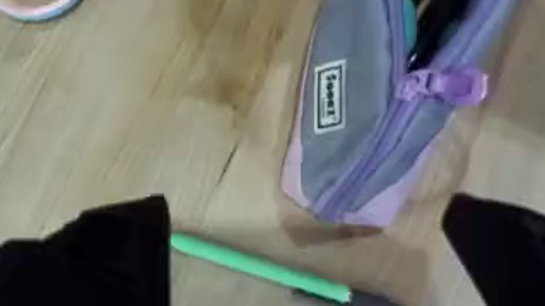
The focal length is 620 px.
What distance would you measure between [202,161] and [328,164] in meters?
0.092

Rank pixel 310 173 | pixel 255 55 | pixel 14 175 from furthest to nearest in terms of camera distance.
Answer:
pixel 255 55 → pixel 14 175 → pixel 310 173

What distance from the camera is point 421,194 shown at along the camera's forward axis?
0.404 m

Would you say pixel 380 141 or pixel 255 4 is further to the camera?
pixel 255 4

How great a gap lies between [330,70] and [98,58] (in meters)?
0.159

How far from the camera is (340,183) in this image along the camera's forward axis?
0.336 metres

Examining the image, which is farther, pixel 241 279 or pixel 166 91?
pixel 166 91

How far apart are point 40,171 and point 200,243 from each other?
4.60 inches

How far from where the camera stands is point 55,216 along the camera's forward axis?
0.383 metres

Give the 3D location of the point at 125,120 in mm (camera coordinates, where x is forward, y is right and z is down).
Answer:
(403, -97, -22)

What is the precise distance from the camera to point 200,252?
37.6cm

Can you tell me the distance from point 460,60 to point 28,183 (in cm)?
26.5

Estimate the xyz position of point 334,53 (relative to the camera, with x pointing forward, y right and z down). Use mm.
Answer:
(364, 33, -56)

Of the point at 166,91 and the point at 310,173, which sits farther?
the point at 166,91

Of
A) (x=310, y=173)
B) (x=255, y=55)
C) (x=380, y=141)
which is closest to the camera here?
(x=380, y=141)

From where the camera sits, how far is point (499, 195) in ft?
1.336

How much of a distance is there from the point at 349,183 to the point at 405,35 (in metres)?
0.081

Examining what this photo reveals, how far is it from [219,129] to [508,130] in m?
0.179

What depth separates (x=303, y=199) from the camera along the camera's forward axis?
393 mm

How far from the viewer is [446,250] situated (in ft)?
1.299

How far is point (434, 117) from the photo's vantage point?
32.3 cm

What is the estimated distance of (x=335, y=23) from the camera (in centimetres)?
36.7

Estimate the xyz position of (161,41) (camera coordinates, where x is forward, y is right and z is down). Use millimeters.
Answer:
(419, -76, -76)
